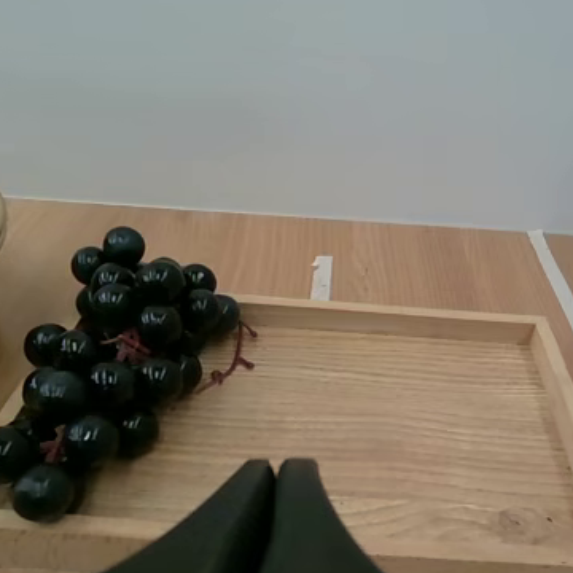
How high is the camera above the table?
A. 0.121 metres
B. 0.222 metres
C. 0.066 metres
B
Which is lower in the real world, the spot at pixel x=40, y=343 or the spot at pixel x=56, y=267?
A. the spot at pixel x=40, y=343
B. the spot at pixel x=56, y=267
B
